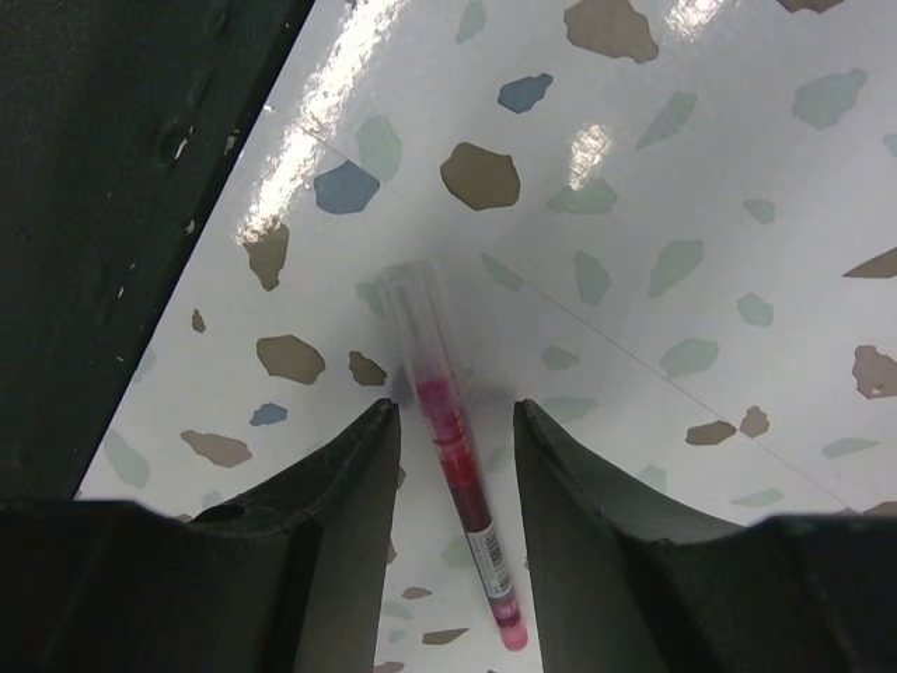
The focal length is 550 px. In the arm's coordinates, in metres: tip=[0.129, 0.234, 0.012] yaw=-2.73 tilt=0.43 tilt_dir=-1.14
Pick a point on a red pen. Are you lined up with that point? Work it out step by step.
Red pen: at (423, 337)
Spot straight below the gripper: (454, 411)
Offset right in the picture: about -0.008 m
Offset up in the picture: about 0.019 m
Picture right, in the arm's axes = (cos(yaw), sin(yaw)) = (cos(-2.73), sin(-2.73)) = (-0.916, -0.400)
Picture up, in the arm's axes = (-sin(yaw), cos(yaw)) = (0.400, -0.916)
Move = offset right * picture right + offset up * picture up = -0.008 * (-0.916, -0.400) + 0.019 * (0.400, -0.916) = (0.015, -0.014) m
New position = tip + move = (0.129, 0.234) + (0.015, -0.014) = (0.144, 0.220) m
Distance to move = sqrt(0.015^2 + (-0.014)^2) = 0.021 m
Lined up (within 0.02 m)? 0.021 >= 0.02, so no
